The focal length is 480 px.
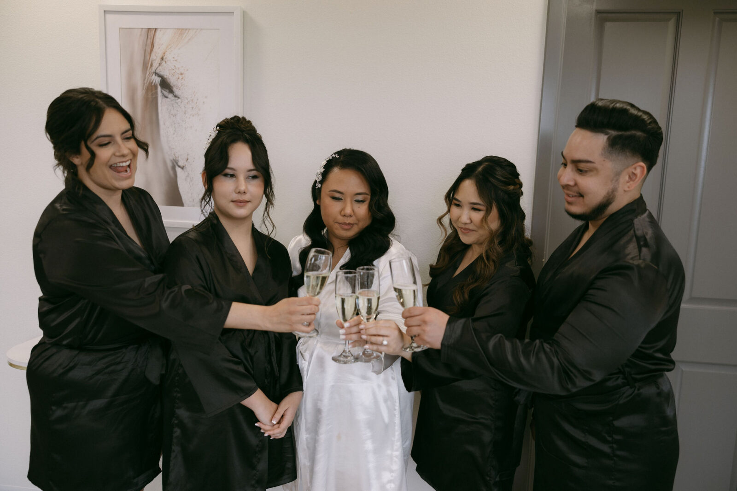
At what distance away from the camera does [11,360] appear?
216 cm

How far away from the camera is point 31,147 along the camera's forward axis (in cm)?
251

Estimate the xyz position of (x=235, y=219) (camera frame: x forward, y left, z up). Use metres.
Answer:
(1.78, 0.50, 0.10)

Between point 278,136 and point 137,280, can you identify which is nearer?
point 137,280

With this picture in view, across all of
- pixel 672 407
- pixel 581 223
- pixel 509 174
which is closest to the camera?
pixel 672 407

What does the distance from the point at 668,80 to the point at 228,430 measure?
2284 millimetres

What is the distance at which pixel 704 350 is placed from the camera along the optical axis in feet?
7.24

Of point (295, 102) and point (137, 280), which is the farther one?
point (295, 102)

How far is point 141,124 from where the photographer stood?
7.76ft

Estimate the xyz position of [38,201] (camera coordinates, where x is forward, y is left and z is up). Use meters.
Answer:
(2.54, 1.75, 0.24)

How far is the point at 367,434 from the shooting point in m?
1.80

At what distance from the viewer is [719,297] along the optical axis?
2188 mm

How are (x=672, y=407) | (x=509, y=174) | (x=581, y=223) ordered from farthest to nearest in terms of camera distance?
(x=581, y=223)
(x=509, y=174)
(x=672, y=407)

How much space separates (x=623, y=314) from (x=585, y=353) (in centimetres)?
15

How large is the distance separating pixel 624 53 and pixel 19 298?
3270mm

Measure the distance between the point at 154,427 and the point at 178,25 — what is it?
180cm

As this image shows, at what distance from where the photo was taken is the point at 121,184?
1.69 m

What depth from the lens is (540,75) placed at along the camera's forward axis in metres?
2.12

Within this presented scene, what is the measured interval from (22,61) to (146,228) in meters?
1.38

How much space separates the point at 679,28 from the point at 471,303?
4.91 feet

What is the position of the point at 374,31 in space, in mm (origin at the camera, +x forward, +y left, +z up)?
(2213, -29, 992)

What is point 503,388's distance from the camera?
176 cm

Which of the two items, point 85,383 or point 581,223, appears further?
point 581,223
